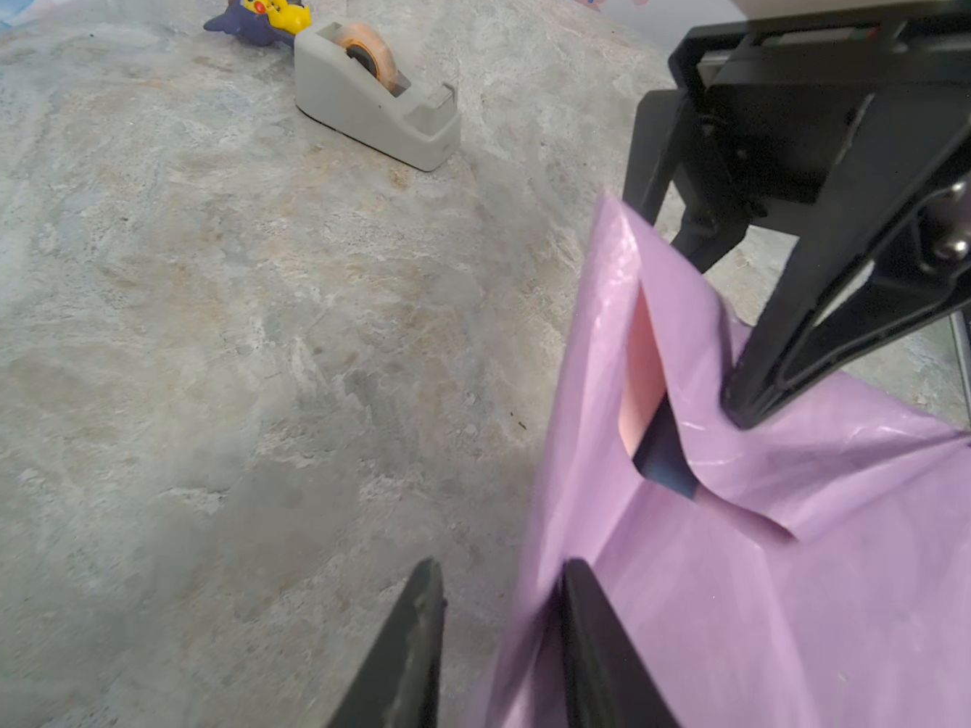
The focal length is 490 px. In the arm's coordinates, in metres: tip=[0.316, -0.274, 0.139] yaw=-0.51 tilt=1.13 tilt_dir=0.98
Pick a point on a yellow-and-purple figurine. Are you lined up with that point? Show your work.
Yellow-and-purple figurine: pixel (268, 16)
Spot straight below the gripper: (502, 585)
Offset right in the image: about -0.163 m
Offset up in the image: about 0.377 m
Image right, in the arm's axes = (cos(yaw), sin(yaw)) = (cos(-0.51), sin(-0.51)) = (0.873, -0.488)
Image up, in the arm's axes = (-sin(yaw), cos(yaw)) = (0.488, 0.873)
Move = offset right * image right + offset up * image up = -0.163 * (0.873, -0.488) + 0.377 * (0.488, 0.873) = (0.042, 0.409) m
New position = tip + move = (0.316, -0.274) + (0.042, 0.409) = (0.358, 0.135) m
Distance to move = sqrt(0.042^2 + 0.409^2) = 0.411 m
Lined up (within 0.02 m)? 0.411 >= 0.02, so no
